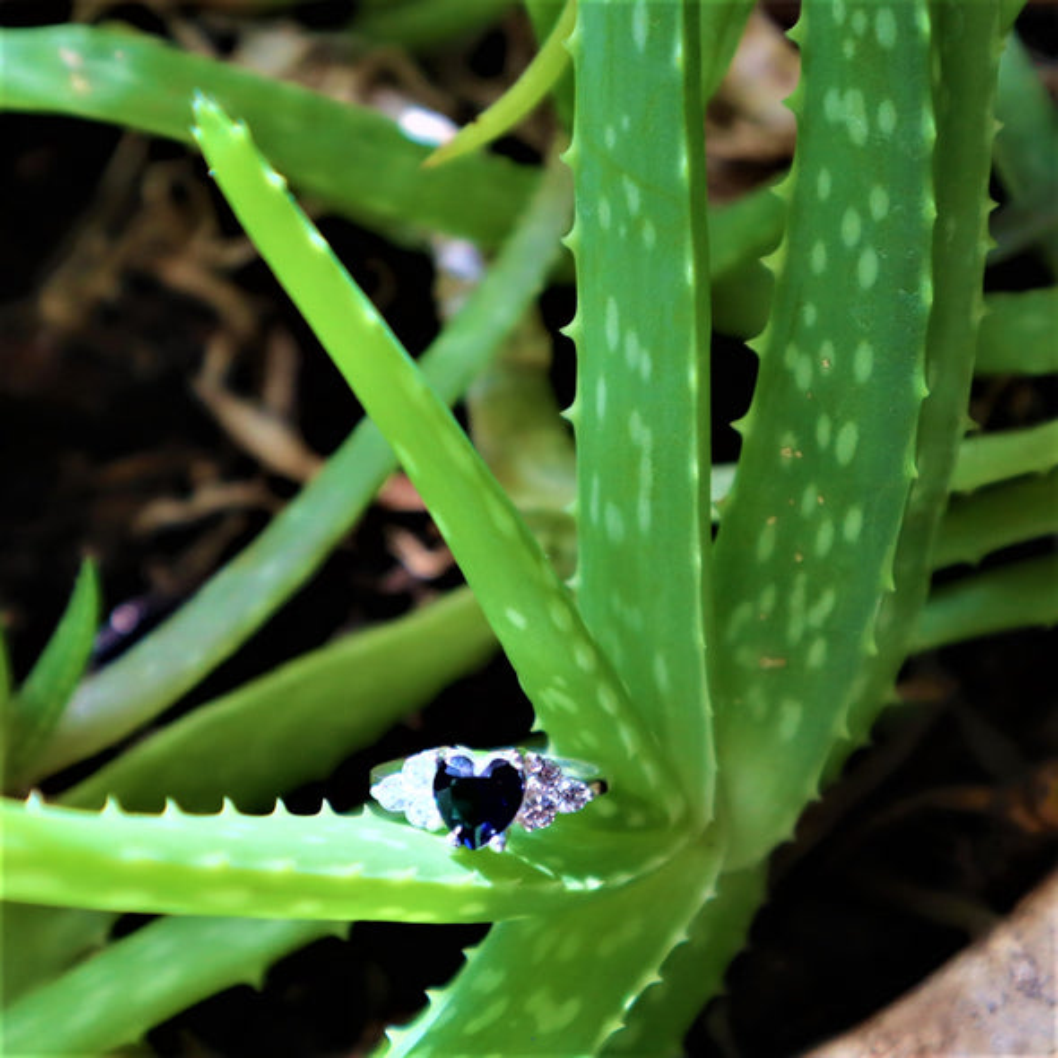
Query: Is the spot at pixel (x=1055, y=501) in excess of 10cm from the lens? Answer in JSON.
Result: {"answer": true}
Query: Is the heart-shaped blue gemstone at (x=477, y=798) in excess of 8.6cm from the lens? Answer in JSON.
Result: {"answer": true}
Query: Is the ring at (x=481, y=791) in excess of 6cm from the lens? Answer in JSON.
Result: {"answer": true}
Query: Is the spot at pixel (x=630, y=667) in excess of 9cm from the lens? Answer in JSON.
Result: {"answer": true}
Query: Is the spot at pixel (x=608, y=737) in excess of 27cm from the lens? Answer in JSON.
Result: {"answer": false}
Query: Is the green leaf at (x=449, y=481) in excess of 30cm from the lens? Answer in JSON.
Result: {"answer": false}
